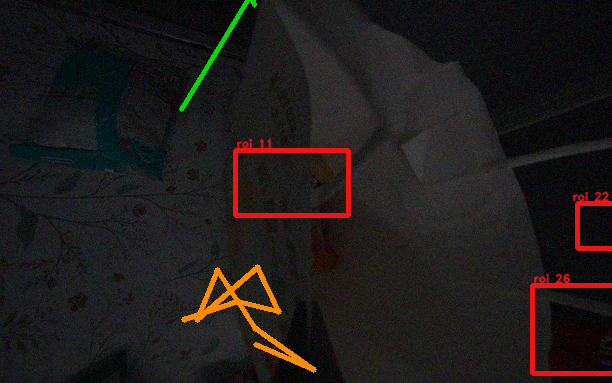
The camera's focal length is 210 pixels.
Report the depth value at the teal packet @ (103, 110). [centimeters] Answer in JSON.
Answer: {"result_cm": 23.5}
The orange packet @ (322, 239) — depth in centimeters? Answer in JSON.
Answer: {"result_cm": 27.2}
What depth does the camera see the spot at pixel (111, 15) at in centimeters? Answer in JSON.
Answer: {"result_cm": 29.5}
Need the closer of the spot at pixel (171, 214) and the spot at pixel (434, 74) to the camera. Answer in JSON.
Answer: {"result": "spot at pixel (434, 74)"}
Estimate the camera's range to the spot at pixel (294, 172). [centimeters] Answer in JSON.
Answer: {"result_cm": 8.0}
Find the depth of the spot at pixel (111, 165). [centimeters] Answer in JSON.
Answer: {"result_cm": 25.3}
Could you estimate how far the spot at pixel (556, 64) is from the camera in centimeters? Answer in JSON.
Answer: {"result_cm": 42.6}
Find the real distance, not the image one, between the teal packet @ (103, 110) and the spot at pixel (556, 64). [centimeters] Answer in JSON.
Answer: {"result_cm": 76.3}
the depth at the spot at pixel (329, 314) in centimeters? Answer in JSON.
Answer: {"result_cm": 26.5}
